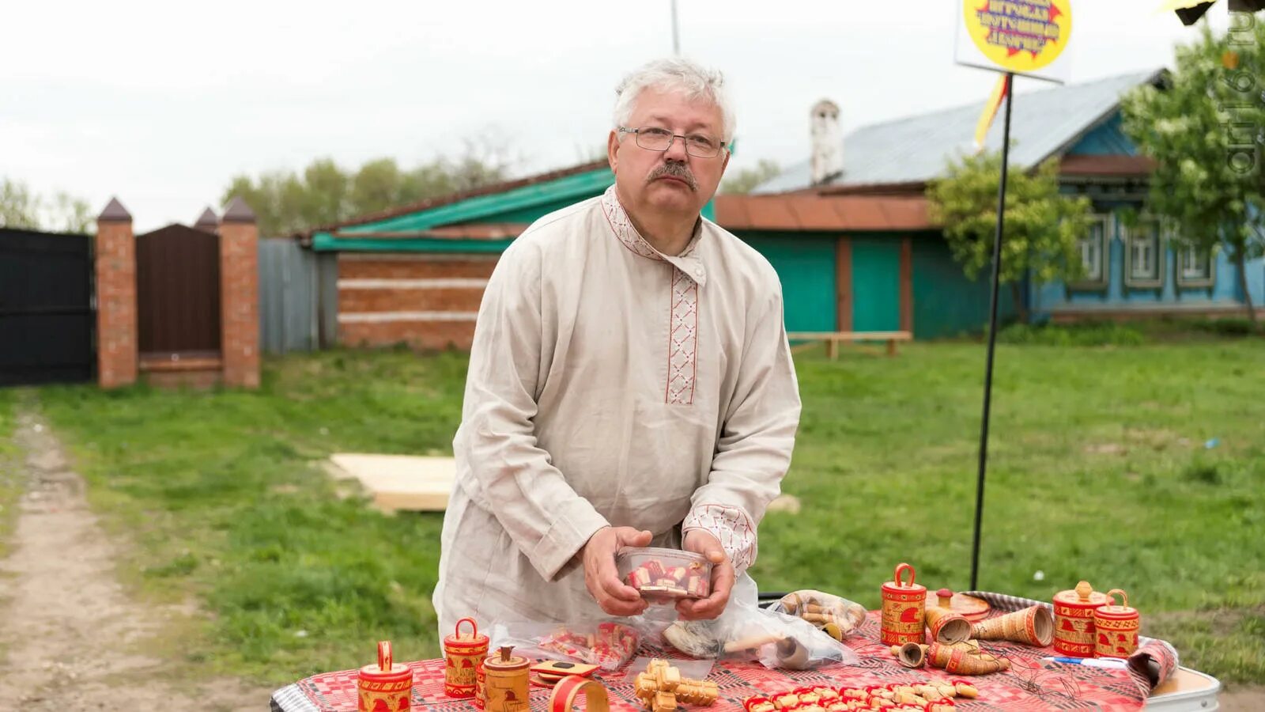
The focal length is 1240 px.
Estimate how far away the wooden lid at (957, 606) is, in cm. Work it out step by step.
Endpoints: (934, 593), (988, 614)
Actual size ≈ 14.8 cm
Size in pixels = √((988 - 934)² + (614 - 593)²) = 58 px
Depth = focal length × actual size / size in pixels = 1240 × 14.8 / 58 = 316.4 cm
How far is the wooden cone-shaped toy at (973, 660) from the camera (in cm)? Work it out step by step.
Endpoints: (926, 659), (1008, 660)
Actual size ≈ 18.0 cm
Size in pixels = √((1008 - 926)² + (660 - 659)²) = 82 px
Depth = focal length × actual size / size in pixels = 1240 × 18.0 / 82 = 272.2 cm
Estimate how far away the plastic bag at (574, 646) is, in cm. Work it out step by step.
Endpoints: (491, 644), (641, 644)
Actual size ≈ 31.5 cm
Size in pixels = 641 - 491 = 150 px
Depth = focal length × actual size / size in pixels = 1240 × 31.5 / 150 = 260.4 cm
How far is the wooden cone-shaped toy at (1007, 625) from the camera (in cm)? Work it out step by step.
Endpoints: (972, 624), (1053, 635)
Actual size ≈ 19.6 cm
Size in pixels = √((1053 - 972)² + (635 - 624)²) = 82 px
Depth = focal length × actual size / size in pixels = 1240 × 19.6 / 82 = 296.4 cm
